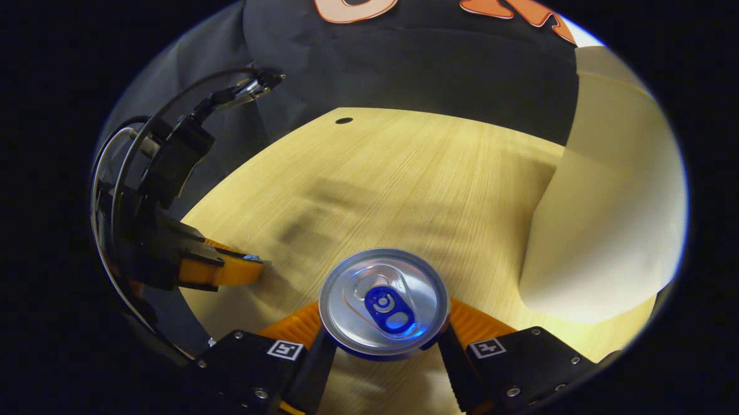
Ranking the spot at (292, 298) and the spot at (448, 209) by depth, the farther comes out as the spot at (448, 209).
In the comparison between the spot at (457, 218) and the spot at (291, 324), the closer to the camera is the spot at (291, 324).
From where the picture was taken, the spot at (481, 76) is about 371mm away.
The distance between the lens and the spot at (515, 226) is 243mm.
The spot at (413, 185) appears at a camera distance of 345mm.
